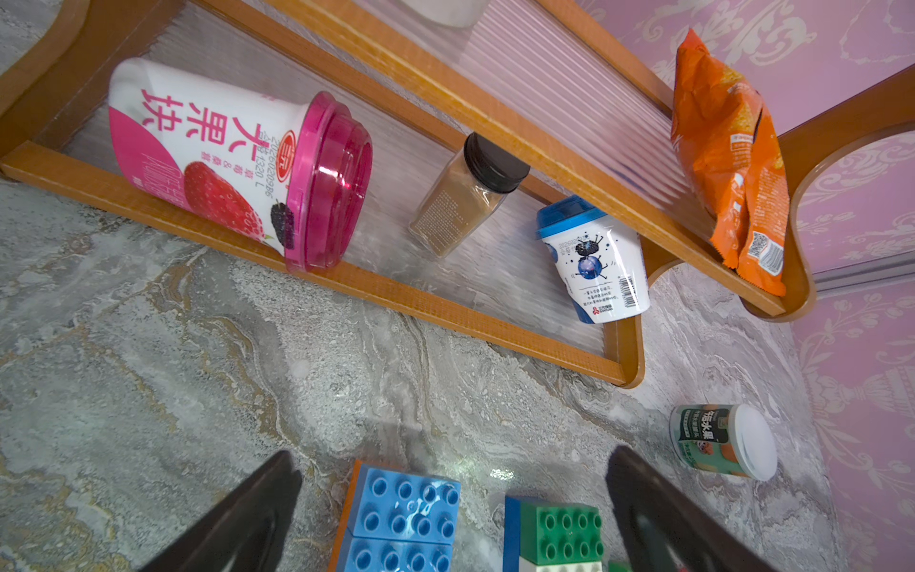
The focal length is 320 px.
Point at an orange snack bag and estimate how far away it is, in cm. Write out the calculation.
Location: (719, 108)
Edges: (685, 38), (784, 292)
Size in pixels = √((784 - 685)² + (292 - 38)²) = 273 px
Physical size ≈ 18.7 cm
Distance from the camera = focal length × physical size / size in pixels = 320 × 18.7 / 273 = 21.9 cm
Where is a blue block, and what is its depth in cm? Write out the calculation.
Location: (405, 507)
Edges: (354, 499), (457, 518)
Size in pixels = √((457 - 354)² + (518 - 499)²) = 105 px
Physical size ≈ 6.5 cm
Distance from the camera = focal length × physical size / size in pixels = 320 × 6.5 / 105 = 19.8 cm
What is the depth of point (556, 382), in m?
0.322
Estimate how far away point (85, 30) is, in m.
0.181
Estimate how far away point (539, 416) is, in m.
0.301
